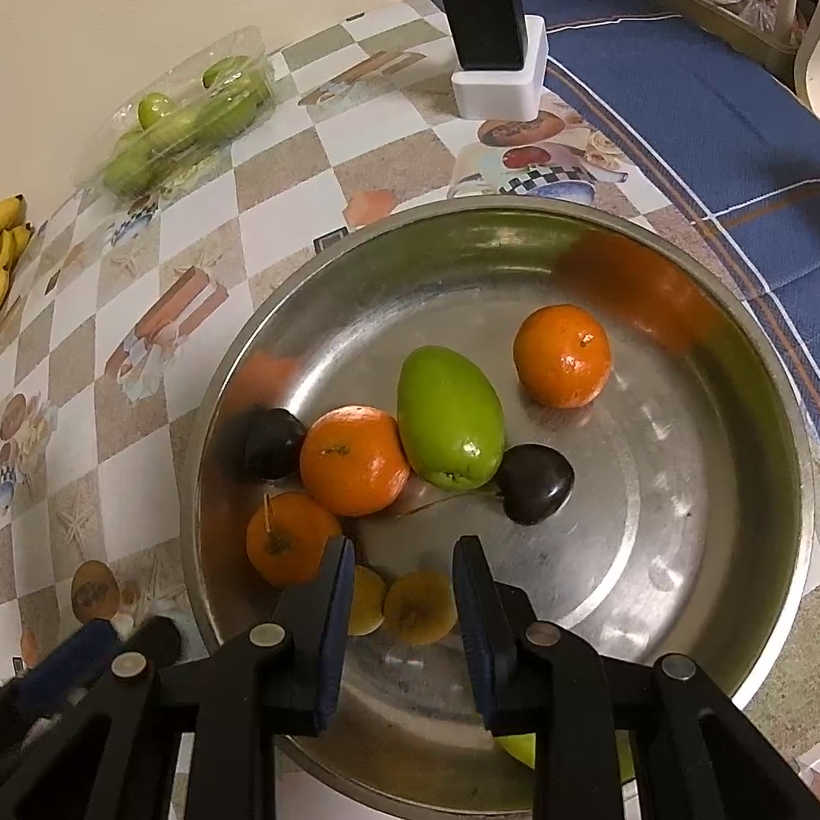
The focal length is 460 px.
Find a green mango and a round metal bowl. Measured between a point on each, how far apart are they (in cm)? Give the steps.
Green mango: pixel (448, 407), depth: about 14.4 cm
Round metal bowl: pixel (679, 540), depth: about 14.2 cm
Offset in the image plane: about 10.0 cm
Depth offset = 14.4 - 14.2 = 0.2 cm
Total distance = sqrt(offset in the image plane^2 + depth offset^2) = sqrt(10.0^2 + 0.2^2) = 10.0 cm
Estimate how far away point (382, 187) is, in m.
0.225
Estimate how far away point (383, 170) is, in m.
0.229
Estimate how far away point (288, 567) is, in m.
0.153
